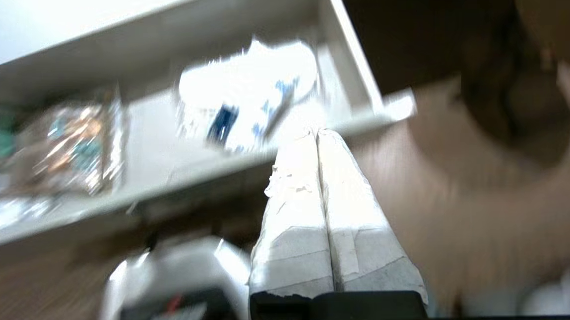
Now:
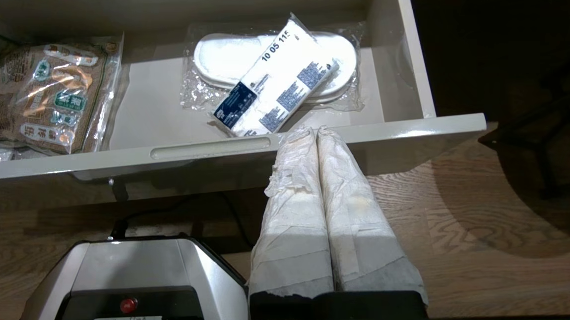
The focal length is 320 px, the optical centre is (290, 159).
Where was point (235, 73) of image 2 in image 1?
[217, 94]
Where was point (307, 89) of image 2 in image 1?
[281, 94]
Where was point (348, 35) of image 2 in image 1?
[304, 39]
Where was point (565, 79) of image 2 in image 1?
[511, 25]
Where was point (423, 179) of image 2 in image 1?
[403, 140]
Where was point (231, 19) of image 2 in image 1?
[204, 47]
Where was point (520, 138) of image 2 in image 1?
[482, 87]
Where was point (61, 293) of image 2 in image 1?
[114, 308]
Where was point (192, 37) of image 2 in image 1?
[175, 69]
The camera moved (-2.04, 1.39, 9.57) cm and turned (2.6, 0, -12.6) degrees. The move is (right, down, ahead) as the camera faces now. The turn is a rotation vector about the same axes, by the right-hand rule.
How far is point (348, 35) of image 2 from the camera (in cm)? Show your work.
Same point in image 1: (304, 39)
Lens distortion: small
Corrected for the turn = (304, 39) rotated by (-2.6, 0, 12.6) degrees = (328, 61)
Disparity in y = 61 − 35 = 26 px
Pixels from centre = 61 − 159 = -98 px
Depth = (focal length × move down − pixels from centre × move ahead) / disparity = (320 × 1.39 − (-98) × 9.57) / 26 = (444.8 − (-937.86)) / 26 = 1382.66 / 26 = 53.2 cm
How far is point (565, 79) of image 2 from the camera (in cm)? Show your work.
Same point in image 1: (511, 25)
Lens distortion: small
Corrected for the turn = (511, 25) rotated by (-2.6, 0, 12.6) degrees = (530, 92)
Disparity in x = 530 − 565 = -35 px
Pixels from centre = 530 − 290 = 240 px
Depth = (focal length × move right − pixels from centre × move ahead) / disparity = (320 × (-2.04) − 240 × 9.57) / (-35) = (-652.8 − 2296.8) / (-35) = -2949.6 / (-35) = 84.3 cm
